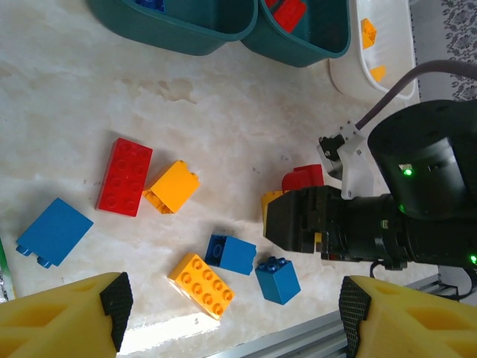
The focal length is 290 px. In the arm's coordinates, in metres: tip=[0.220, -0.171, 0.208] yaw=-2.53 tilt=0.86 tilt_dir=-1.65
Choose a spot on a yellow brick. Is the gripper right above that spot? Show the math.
Yellow brick: at (192, 276)
Spot straight below the gripper: (98, 251)
Error right in the image ~ 0.080 m
Error up in the image ~ -0.025 m
Image right, in the arm's axes = (cos(yaw), sin(yaw)) = (cos(-2.53), sin(-2.53)) = (-0.819, -0.574)
Image up, in the arm's axes = (-sin(yaw), cos(yaw)) = (0.574, -0.819)
Move = error right * image right + error up * image up = 0.080 * (-0.819, -0.574) + (-0.025) * (0.574, -0.819) = (-0.080, -0.025) m
Target = tip + move = (0.220, -0.171) + (-0.080, -0.025) = (0.140, -0.196) m
Length of the move = sqrt((-0.080)**2 + (-0.025)**2) = 0.084 m
Lined up (within 0.02 m)? 0.084 >= 0.02, so no
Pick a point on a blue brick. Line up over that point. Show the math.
Blue brick: at (52, 236)
Spot straight below the gripper: (98, 251)
Error right in the image ~ -0.038 m
Error up in the image ~ 0.012 m
Image right, in the arm's axes = (cos(yaw), sin(yaw)) = (cos(-2.53), sin(-2.53)) = (-0.819, -0.574)
Image up, in the arm's axes = (-sin(yaw), cos(yaw)) = (0.574, -0.819)
Move = error right * image right + error up * image up = -0.038 * (-0.819, -0.574) + 0.012 * (0.574, -0.819) = (0.038, 0.012) m
Target = tip + move = (0.220, -0.171) + (0.038, 0.012) = (0.258, -0.159) m
Length of the move = sqrt(0.038**2 + 0.012**2) = 0.040 m
Lined up before moving (within 0.02 m)? 0.040 >= 0.02, so no
